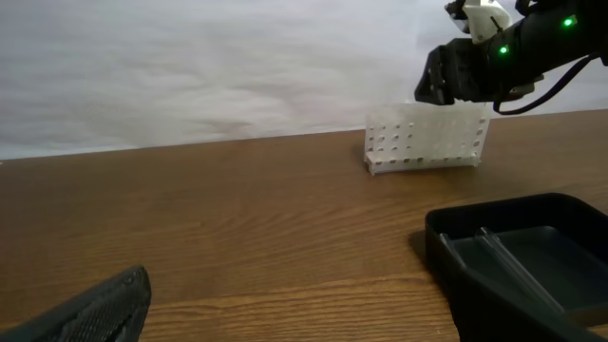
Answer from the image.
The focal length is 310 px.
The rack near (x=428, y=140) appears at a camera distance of 18.6 inches.
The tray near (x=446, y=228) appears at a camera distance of 13.6 inches.
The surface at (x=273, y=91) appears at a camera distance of 23.4 inches.
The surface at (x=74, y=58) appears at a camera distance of 21.2 inches.
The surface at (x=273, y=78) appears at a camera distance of 22.9 inches.
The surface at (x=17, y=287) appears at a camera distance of 12.9 inches.
